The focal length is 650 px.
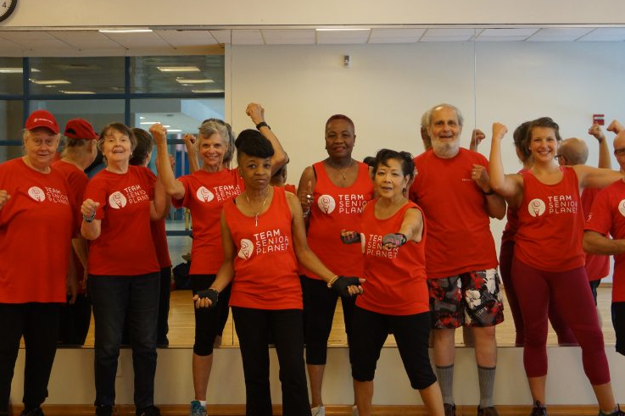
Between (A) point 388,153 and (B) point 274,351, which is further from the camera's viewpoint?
(B) point 274,351

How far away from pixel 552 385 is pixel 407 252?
1.53 m

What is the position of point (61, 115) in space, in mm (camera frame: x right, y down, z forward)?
(-1516, -559, 3937)

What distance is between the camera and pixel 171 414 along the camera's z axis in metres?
3.90

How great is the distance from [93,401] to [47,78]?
200 centimetres

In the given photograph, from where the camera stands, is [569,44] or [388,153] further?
[569,44]

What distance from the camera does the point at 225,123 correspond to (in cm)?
386

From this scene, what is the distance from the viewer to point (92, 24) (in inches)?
159

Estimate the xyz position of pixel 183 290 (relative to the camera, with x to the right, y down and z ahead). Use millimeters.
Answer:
(-779, 497, 3955)

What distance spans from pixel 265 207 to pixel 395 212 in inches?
24.1

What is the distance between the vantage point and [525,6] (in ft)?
13.1

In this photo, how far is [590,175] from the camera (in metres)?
3.55

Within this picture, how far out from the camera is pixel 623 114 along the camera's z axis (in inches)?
156

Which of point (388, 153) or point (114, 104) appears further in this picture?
point (114, 104)

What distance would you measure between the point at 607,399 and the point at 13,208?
3340mm

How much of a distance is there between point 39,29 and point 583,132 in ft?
11.3

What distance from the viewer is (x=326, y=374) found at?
3899mm

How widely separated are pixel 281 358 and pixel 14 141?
229 cm

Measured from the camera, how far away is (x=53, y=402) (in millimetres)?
3947

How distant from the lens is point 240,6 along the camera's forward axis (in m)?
4.00

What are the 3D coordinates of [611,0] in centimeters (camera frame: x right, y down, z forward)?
(186, -129, 396)
